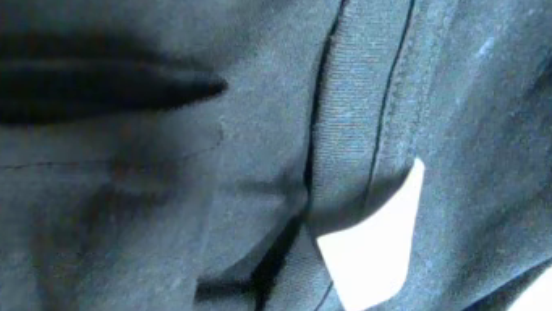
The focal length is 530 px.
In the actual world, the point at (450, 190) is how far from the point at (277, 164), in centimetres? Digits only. 5.7
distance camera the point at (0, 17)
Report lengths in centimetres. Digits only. 9.9
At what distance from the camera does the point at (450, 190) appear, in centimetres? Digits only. 16.9
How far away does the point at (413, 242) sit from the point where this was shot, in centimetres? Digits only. 17.1
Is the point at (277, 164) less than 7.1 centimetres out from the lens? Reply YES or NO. NO
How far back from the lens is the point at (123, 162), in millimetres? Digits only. 114
